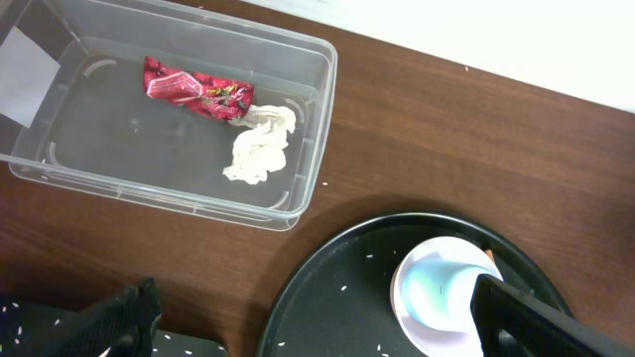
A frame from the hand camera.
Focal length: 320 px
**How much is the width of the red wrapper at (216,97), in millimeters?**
45

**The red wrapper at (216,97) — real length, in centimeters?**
13.2

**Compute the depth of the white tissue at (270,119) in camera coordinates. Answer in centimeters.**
37.2

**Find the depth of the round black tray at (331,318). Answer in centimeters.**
34.7

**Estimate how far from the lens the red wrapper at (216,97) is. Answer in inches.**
15.0

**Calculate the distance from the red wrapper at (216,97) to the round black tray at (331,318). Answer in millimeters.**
283

